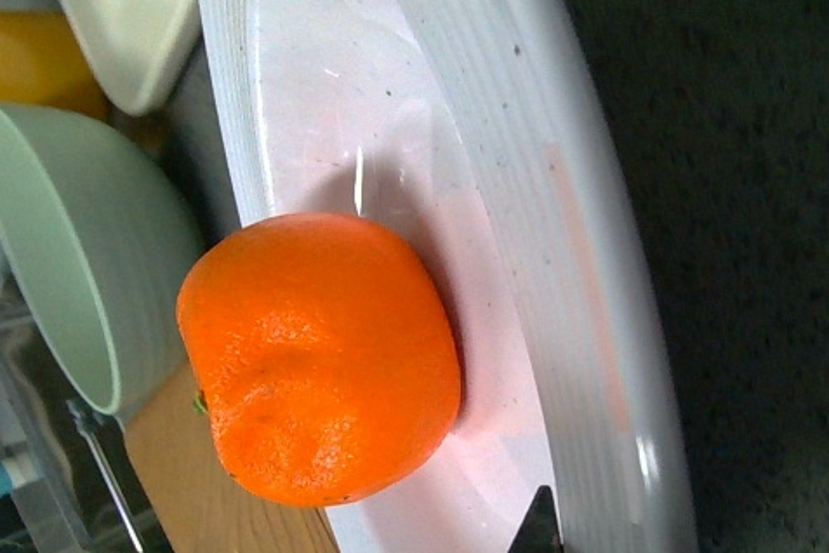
### How wide does the hand have to open to take the orange at x=315, y=329?
Options: 5.5 centimetres | 3.8 centimetres
5.5 centimetres

